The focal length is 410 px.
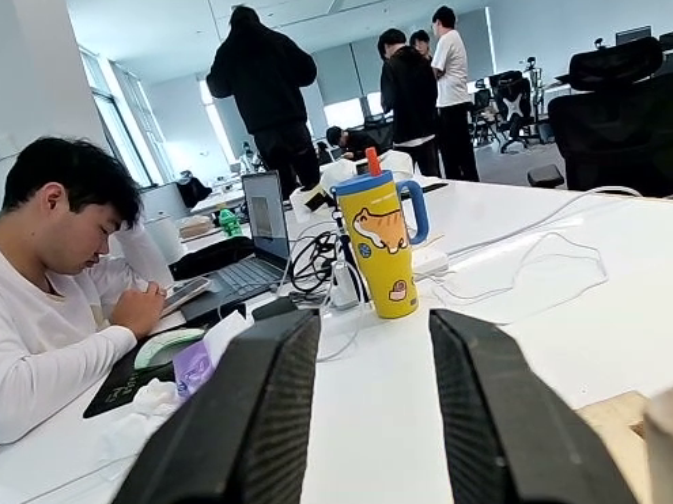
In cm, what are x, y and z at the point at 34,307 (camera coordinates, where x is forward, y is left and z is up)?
(81.1, 56.1, -10.7)

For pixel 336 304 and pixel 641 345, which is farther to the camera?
pixel 336 304

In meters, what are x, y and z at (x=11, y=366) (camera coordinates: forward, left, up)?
(0.620, 0.468, -0.167)

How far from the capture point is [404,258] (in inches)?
23.05

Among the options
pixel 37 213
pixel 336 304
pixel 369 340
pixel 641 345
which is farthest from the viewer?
pixel 37 213

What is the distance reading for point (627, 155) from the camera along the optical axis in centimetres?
143.7

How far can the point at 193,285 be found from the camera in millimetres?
1033

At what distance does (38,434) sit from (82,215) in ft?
1.457

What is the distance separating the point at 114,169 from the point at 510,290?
841 mm

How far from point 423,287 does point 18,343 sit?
0.652 metres

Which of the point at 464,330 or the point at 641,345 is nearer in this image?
the point at 464,330

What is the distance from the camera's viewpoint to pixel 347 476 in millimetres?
340

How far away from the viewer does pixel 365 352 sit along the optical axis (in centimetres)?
53.2

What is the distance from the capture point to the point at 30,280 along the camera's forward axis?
0.863m

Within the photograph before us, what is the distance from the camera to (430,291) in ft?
2.125

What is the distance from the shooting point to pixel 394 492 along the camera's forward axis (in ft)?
1.011

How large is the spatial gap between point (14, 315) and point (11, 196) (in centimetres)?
26.0

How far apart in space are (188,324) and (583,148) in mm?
1488

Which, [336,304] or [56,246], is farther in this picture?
[56,246]

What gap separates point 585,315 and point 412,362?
8.17 inches

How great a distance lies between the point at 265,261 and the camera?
3.653 feet

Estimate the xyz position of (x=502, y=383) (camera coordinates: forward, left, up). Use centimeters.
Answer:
(6.1, -2.6, -2.1)

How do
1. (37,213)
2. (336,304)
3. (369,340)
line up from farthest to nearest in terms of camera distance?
(37,213)
(336,304)
(369,340)
